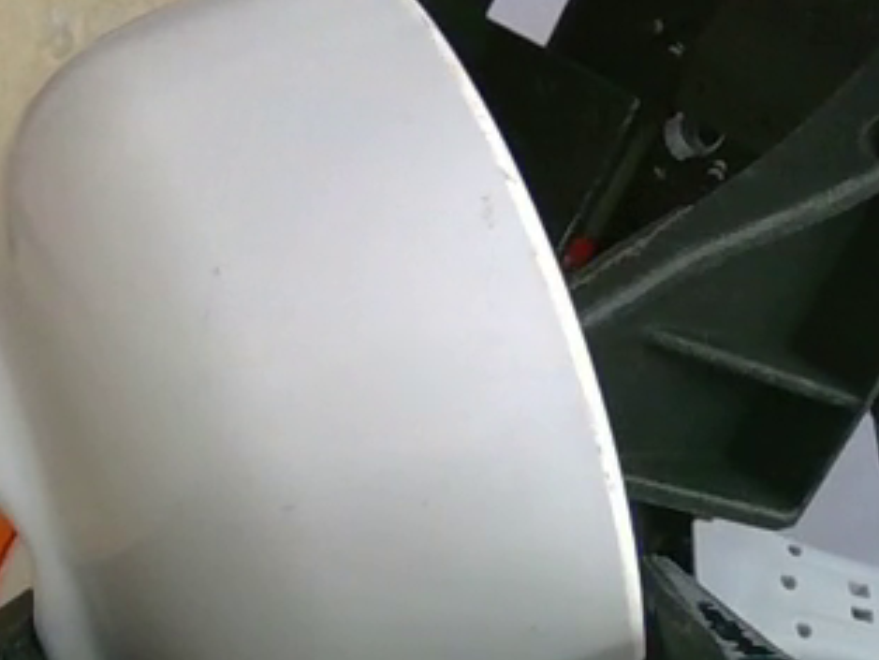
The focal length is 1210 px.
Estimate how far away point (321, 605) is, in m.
0.11
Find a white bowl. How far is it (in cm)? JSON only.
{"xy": [282, 394], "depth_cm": 10.3}
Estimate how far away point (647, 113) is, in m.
0.23
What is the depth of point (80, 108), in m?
0.11
